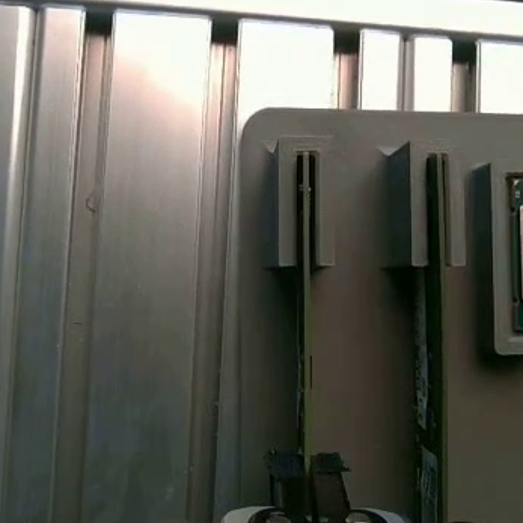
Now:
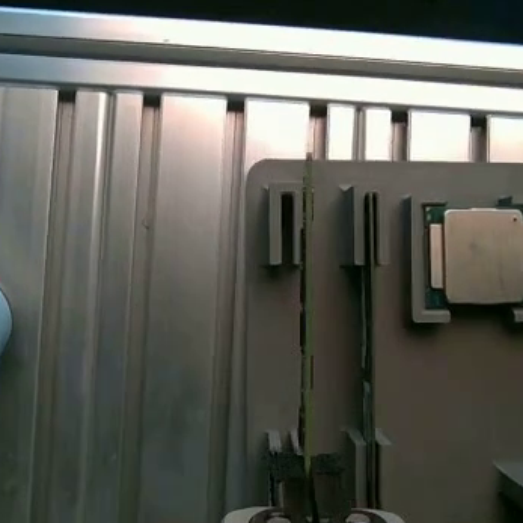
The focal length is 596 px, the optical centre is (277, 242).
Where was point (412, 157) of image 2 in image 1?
[483, 108]
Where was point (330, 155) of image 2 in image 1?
[364, 105]
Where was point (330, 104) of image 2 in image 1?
[365, 30]
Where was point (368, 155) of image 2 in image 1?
[418, 106]
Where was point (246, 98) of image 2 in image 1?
[240, 20]
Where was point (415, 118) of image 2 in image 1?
[486, 52]
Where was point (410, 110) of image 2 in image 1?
[480, 41]
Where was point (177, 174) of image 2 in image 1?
[136, 129]
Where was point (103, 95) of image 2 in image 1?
[25, 11]
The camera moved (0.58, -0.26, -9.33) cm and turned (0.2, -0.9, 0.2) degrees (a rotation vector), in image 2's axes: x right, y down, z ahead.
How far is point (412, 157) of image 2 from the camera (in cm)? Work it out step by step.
Match in image 1: (483, 108)
Lens distortion: small
Without the rotation = (483, 108) rotated by (-0.2, 0.9, -0.2) degrees = (493, 109)
Disparity in x = 493 - 412 = 81 px
Pixels from centre = 493 - 277 = 216 px
Depth = (focal length * move right - pixels from centre * move ahead) / disparity = (596 * 0.58 - 216 * (-9.33)) / 81 = (345.68 - (-2015.28)) / 81 = 2360.96 / 81 = 29.1 cm
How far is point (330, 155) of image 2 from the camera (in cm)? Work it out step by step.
Match in image 1: (364, 105)
Lens distortion: small
Without the rotation = (364, 105) rotated by (-0.2, 0.9, -0.2) degrees = (373, 107)
Disparity in y = 107 - 155 = -48 px
Pixels from centre = 107 - 242 = -135 px
Depth = (focal length * move down - pixels from centre * move ahead) / disparity = (596 * (-0.26) - (-135) * (-9.33)) / (-48) = (-154.96 - 1259.55) / (-48) = -1414.51 / (-48) = 29.5 cm
